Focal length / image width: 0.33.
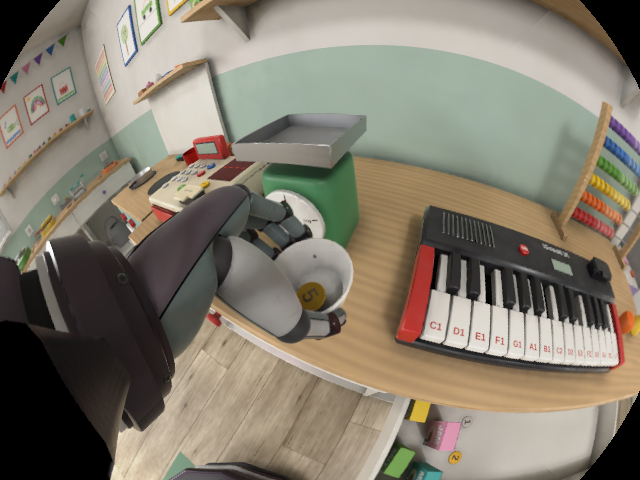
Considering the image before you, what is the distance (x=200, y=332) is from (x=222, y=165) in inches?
36.27

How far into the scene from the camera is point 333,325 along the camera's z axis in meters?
0.135

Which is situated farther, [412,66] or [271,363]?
[271,363]

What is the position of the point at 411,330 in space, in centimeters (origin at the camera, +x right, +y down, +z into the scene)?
(8.4, 8.3, 17.2)

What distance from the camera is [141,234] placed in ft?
1.332

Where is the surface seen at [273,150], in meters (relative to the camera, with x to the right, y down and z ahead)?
(-0.047, -0.090, 0.198)

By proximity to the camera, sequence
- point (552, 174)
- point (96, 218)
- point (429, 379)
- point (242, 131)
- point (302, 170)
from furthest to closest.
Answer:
point (96, 218)
point (242, 131)
point (552, 174)
point (302, 170)
point (429, 379)

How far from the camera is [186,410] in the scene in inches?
24.67

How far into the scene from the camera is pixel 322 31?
1.060ft

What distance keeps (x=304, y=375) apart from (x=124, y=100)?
6.311 feet

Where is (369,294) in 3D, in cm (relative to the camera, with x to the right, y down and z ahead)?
(6.1, 6.8, 25.4)

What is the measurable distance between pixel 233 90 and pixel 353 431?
1.280 m

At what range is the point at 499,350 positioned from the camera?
13.9cm

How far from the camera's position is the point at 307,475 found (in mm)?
449

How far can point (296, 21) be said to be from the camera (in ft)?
1.038

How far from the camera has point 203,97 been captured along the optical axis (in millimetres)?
552

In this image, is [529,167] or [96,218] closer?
[529,167]

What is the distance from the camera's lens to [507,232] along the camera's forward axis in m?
0.229

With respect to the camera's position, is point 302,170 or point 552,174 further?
point 552,174

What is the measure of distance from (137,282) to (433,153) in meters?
0.556

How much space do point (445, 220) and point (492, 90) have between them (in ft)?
1.112

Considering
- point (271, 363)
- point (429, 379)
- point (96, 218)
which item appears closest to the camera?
point (429, 379)

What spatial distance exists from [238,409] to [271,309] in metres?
0.954
